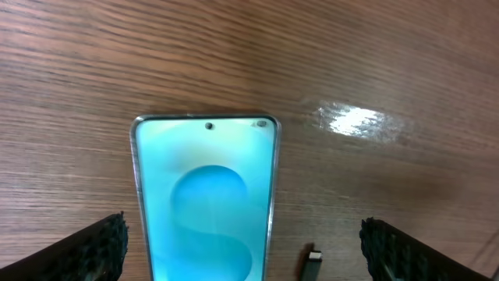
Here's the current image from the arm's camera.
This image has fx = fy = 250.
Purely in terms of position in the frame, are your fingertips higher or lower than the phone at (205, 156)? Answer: Lower.
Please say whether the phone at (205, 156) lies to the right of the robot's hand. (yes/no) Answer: No.
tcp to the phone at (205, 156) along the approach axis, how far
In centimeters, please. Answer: 3.8 cm.
